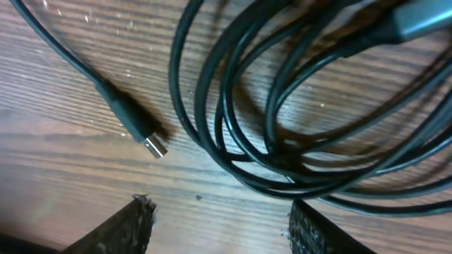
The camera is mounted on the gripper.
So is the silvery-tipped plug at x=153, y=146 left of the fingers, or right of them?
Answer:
left
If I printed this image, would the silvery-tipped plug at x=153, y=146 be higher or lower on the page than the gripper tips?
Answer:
higher
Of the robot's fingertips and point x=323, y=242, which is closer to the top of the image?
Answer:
the robot's fingertips
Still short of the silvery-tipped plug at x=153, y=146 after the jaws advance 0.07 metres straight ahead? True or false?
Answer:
false
